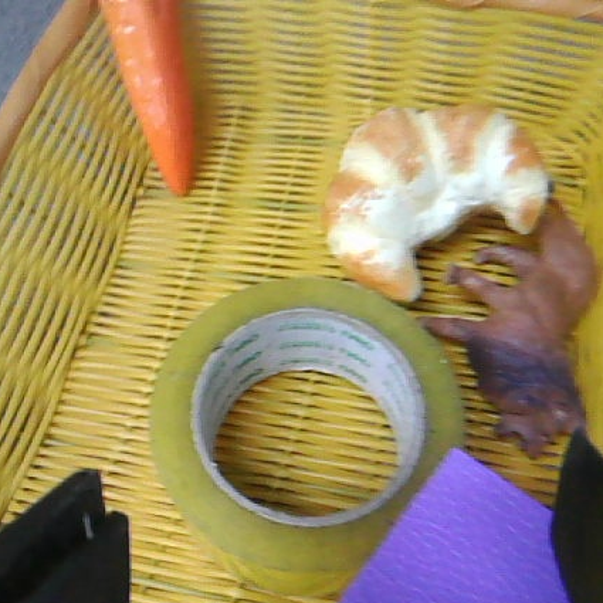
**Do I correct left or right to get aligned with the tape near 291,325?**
Left.

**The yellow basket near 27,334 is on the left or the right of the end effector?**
Left.

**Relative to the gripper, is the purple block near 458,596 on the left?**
No.

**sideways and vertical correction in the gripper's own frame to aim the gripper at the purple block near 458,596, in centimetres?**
Right: 3 cm; down: 7 cm.

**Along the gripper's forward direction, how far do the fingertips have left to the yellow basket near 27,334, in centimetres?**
Approximately 18 cm.

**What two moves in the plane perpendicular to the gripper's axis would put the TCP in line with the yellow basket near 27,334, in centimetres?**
Left: 13 cm; down: 4 cm.

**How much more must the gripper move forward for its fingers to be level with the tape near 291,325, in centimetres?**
Approximately 16 cm.

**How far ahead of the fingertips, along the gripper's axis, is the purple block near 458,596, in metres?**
Approximately 0.06 m.

